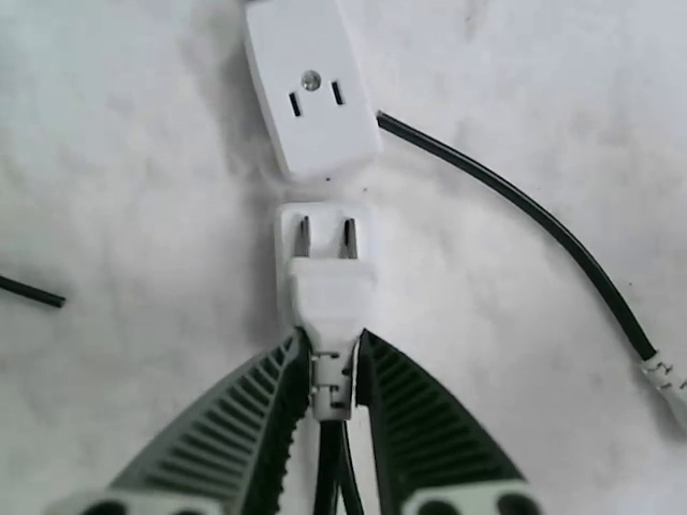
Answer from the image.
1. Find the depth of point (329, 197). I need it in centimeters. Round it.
15
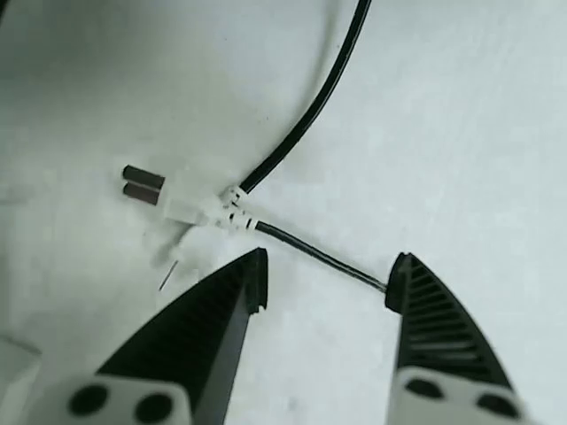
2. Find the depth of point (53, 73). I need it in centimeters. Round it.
16
